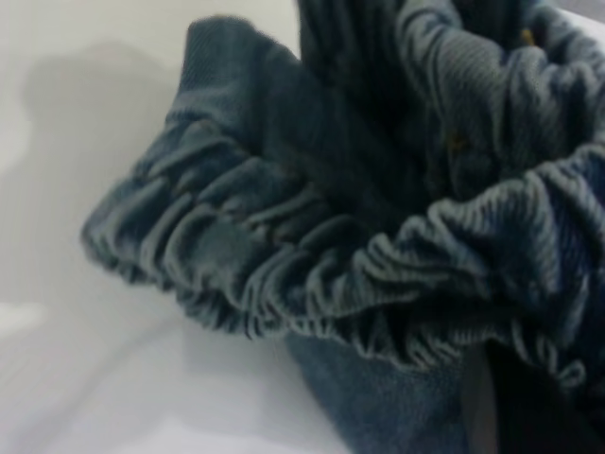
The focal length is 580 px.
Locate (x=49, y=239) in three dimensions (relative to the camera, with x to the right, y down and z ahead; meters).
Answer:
(-0.099, 0.002, 0.223)

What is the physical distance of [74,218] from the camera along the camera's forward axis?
0.753 feet

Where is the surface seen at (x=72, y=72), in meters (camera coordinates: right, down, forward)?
(-0.097, -0.066, 0.240)

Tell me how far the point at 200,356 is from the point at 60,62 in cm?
13.4

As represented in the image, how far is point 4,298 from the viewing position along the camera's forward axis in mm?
211

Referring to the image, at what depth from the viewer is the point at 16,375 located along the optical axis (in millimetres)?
209

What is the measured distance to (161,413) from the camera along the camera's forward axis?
233mm

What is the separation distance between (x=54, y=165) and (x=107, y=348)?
7.5cm

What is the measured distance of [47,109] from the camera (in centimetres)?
23.2

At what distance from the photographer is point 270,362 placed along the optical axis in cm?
26.3

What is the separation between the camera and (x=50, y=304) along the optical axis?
0.219m

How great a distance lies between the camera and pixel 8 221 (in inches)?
8.54

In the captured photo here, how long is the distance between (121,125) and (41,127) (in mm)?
31

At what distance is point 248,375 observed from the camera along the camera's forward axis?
0.839 ft

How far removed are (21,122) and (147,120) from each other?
0.164 ft

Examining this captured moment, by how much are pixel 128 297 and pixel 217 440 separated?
71 mm

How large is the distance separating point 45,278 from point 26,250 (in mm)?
13

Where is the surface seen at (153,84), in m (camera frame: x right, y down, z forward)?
(-0.069, -0.066, 0.259)
